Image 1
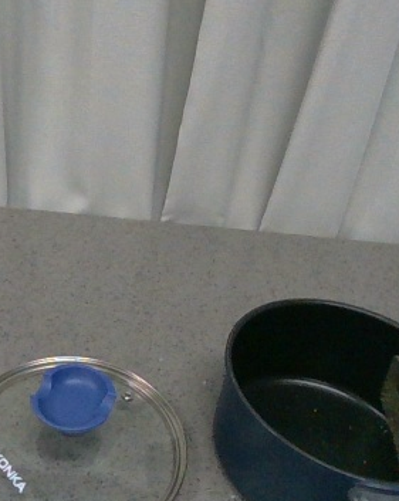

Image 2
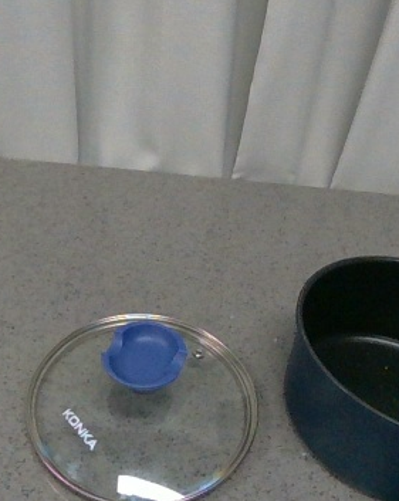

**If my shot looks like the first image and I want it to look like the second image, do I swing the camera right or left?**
left

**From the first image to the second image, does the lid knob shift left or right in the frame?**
right

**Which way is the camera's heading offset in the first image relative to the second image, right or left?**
right

